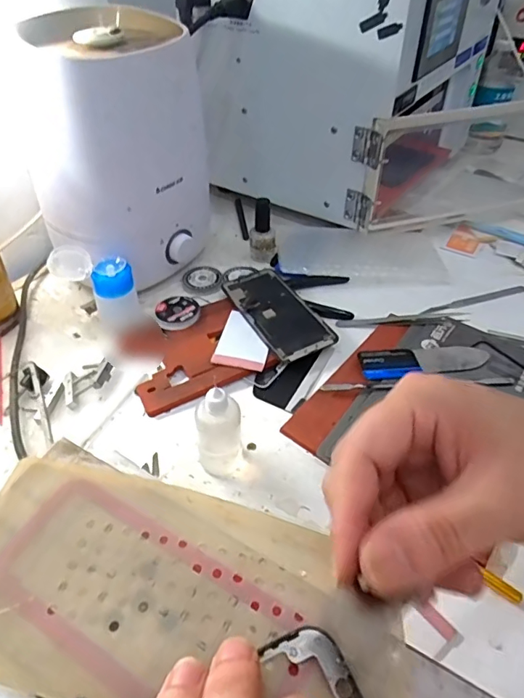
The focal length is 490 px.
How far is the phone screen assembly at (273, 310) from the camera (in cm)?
52.3
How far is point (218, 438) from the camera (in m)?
0.36
